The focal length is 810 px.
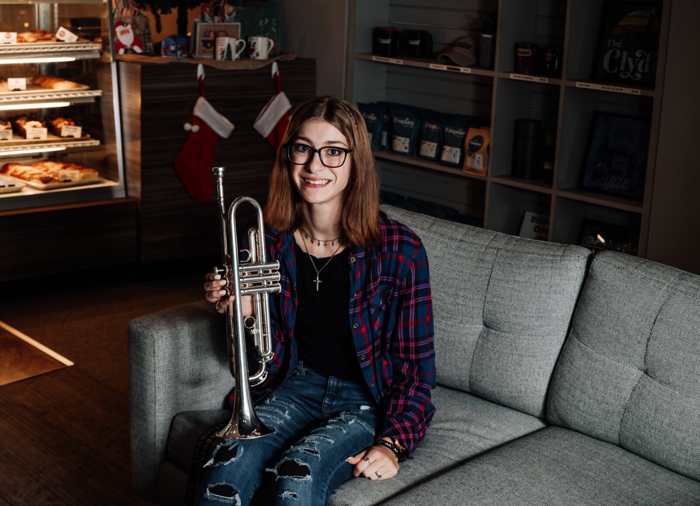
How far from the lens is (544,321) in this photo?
2.09 metres

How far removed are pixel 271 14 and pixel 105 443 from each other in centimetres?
298

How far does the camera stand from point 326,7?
4.71 meters

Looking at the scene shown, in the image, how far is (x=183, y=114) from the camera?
14.7 feet

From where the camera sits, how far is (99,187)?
4434 mm

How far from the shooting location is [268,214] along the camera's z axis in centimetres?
206

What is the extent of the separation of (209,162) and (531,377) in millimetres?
2945

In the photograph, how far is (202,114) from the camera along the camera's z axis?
14.8 ft

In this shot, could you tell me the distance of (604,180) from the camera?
3.71 m

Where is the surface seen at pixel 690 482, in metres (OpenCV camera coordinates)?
(0.77, 0.52, 1.83)

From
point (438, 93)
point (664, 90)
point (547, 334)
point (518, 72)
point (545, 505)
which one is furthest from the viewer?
point (438, 93)

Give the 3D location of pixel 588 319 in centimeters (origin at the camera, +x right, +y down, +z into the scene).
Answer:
(59, 17, 202)

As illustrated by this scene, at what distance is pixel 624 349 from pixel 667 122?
1.59 meters

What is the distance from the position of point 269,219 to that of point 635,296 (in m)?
0.91

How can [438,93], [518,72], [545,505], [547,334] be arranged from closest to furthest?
[545,505], [547,334], [518,72], [438,93]

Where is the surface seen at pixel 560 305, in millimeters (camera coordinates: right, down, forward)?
(536, 133, 2078)

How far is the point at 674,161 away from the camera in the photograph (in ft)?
10.5

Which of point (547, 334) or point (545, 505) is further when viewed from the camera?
point (547, 334)

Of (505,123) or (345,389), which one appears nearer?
(345,389)

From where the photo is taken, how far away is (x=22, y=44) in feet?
13.2

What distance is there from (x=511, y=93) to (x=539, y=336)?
2.16m

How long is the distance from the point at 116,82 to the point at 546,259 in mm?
3023
